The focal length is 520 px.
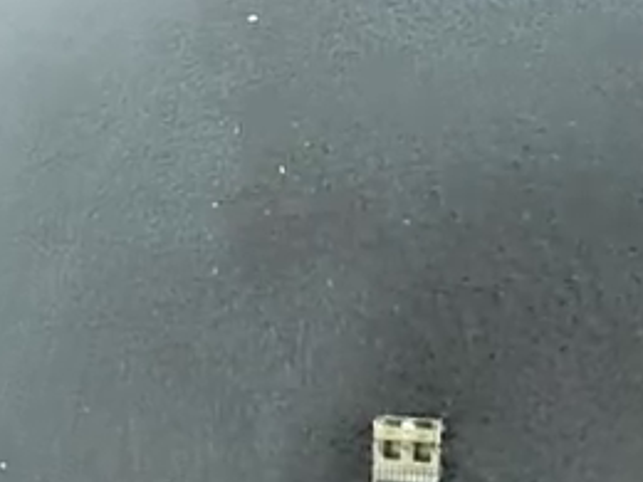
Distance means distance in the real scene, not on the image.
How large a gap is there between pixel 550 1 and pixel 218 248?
11.1cm

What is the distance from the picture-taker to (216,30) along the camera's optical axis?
0.514ft

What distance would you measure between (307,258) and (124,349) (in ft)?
0.188

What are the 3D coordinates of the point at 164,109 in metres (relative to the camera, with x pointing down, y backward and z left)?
(-0.042, -0.153, 0.049)

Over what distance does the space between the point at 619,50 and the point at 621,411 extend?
0.094 meters

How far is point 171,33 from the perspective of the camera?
0.536ft

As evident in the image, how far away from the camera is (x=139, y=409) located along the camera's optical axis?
0.129 metres

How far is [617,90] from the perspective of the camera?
114mm

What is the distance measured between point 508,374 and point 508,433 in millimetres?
13

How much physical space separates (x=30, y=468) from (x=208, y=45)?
0.462ft

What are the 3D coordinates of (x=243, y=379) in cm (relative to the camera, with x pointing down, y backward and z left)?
(3.2, -12.1, 1.9)

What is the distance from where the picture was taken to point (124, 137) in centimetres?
15.6

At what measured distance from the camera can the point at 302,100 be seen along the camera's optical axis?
13.8 centimetres

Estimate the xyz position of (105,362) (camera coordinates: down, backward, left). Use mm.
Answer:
(30, -136, 62)

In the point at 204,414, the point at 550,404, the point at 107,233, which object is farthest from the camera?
the point at 107,233

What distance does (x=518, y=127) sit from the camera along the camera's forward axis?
118mm

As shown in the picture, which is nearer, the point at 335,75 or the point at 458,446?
the point at 458,446

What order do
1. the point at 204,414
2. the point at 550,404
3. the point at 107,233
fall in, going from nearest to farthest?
the point at 550,404 < the point at 204,414 < the point at 107,233

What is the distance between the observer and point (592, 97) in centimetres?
11.5

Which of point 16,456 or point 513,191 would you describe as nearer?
point 513,191

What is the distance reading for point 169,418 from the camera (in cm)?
12.5

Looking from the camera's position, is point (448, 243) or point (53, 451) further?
point (53, 451)
